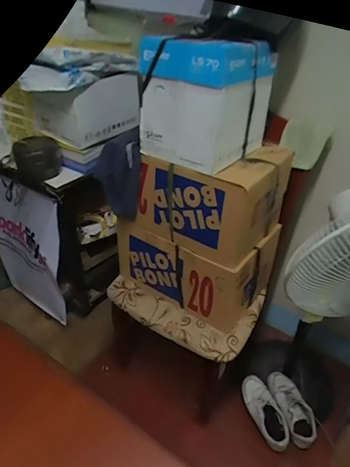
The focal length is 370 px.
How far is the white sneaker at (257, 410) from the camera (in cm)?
133.1
